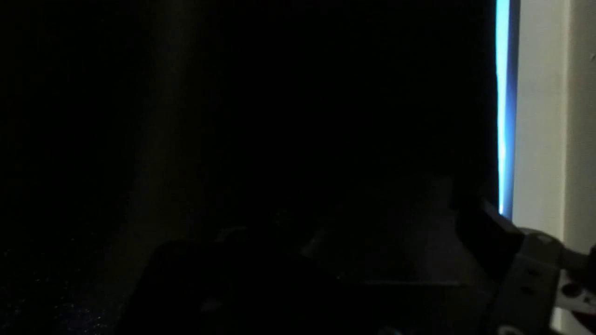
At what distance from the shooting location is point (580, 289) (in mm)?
112

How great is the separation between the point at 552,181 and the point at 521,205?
0.025 metres

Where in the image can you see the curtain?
(326, 102)

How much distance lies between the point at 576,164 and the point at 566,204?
0.026 meters

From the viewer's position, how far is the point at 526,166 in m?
0.228

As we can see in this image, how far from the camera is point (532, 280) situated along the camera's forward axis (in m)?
0.088

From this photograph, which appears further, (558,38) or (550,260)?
(558,38)

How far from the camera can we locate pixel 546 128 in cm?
22.7

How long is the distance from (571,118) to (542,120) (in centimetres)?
1.6

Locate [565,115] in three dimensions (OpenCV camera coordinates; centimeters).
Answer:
(17.5, -3.6, 22.5)

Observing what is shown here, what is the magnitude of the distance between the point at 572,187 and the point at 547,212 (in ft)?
0.070

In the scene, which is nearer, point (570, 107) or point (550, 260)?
point (550, 260)

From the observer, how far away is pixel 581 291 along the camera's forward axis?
112 millimetres

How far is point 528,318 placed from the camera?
0.072m

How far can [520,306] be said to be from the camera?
0.076 m

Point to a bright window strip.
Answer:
(503, 107)

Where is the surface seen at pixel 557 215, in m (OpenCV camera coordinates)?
(0.169, 0.030, 0.225)

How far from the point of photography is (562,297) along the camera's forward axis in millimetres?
114

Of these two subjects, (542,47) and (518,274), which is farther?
(542,47)
